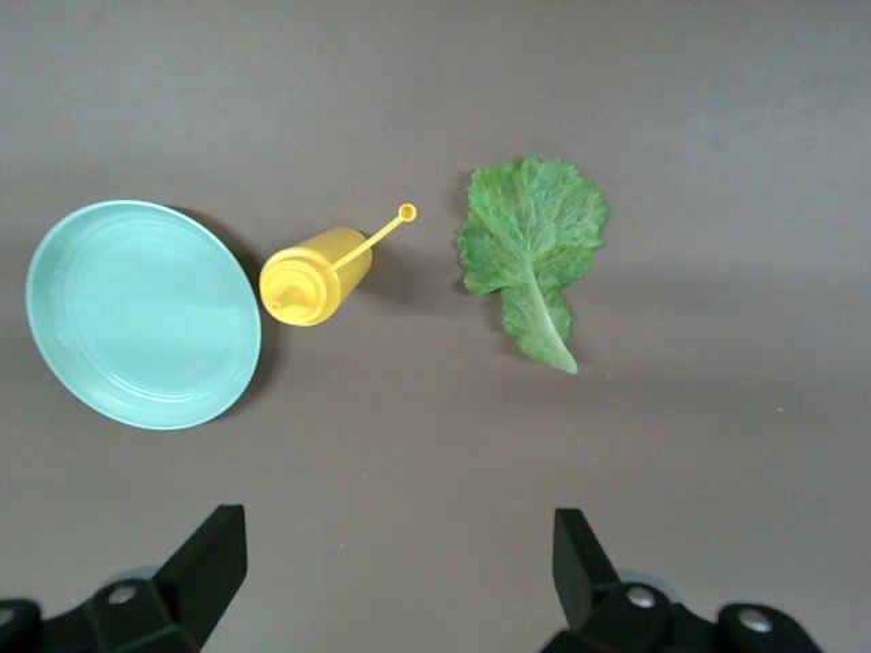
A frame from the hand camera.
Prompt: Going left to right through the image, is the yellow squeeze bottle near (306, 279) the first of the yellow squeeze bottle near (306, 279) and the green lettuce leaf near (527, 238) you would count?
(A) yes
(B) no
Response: (A)

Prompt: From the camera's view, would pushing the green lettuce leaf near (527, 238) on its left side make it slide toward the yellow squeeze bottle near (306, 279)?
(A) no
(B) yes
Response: (A)

